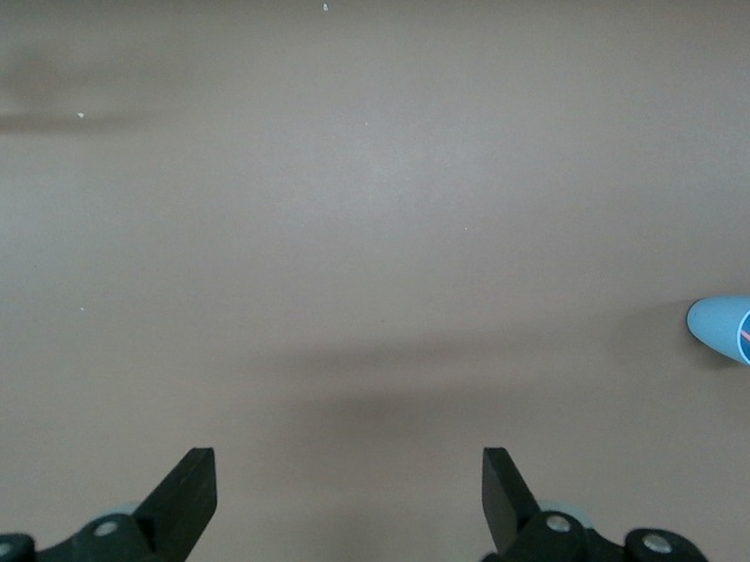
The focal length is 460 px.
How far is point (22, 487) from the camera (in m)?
0.62
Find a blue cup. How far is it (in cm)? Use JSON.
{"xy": [717, 319], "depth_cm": 50.0}
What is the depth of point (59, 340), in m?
0.59
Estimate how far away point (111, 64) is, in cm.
55.1
